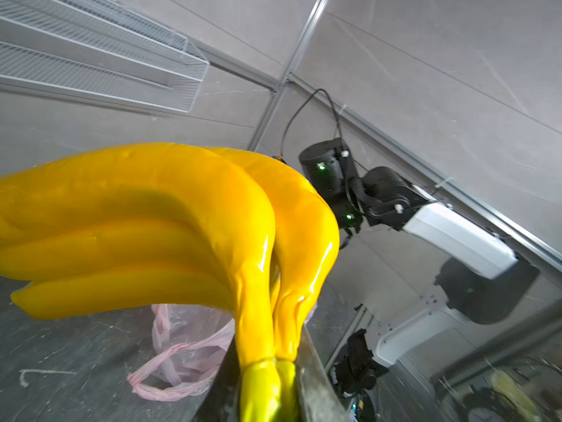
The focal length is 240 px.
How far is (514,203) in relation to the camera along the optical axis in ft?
2.03

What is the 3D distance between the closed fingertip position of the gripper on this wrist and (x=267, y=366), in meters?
0.04

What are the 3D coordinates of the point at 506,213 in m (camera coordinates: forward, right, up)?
(0.630, 0.577, -0.006)

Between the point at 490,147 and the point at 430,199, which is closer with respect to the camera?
the point at 430,199

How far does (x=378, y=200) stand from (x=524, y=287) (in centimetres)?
24.5

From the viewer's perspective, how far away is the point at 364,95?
0.77 m

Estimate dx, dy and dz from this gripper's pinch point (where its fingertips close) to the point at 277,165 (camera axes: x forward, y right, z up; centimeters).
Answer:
(1.4, 0.2, 6.7)

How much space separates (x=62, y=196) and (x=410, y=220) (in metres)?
0.36

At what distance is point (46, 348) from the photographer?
0.36 meters

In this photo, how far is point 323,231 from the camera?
3.61 inches

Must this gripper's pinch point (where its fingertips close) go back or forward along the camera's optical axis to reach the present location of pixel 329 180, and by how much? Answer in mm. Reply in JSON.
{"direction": "forward", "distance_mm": 227}

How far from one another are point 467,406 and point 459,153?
2.298ft

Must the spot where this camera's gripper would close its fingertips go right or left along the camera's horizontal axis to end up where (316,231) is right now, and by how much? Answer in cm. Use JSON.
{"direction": "right", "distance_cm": 1.8}

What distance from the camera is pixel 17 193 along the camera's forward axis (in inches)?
3.87

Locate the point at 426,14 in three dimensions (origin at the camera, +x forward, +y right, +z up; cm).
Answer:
(65.1, 40.2, 51.0)

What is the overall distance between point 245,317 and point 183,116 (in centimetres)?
77.6

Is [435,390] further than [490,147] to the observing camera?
Yes

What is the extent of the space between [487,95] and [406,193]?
525 mm

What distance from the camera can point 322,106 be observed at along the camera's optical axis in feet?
2.84

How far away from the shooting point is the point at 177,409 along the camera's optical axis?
15.80 inches

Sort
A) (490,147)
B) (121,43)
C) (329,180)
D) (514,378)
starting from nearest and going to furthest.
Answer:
(329,180), (121,43), (490,147), (514,378)

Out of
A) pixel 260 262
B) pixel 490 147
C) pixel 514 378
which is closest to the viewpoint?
pixel 260 262

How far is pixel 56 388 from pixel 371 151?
34.89 inches

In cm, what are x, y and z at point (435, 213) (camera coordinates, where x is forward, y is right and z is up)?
(33.0, 20.9, -0.2)

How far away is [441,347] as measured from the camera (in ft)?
2.53

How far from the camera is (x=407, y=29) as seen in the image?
0.68 m

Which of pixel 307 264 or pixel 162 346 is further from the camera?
pixel 162 346
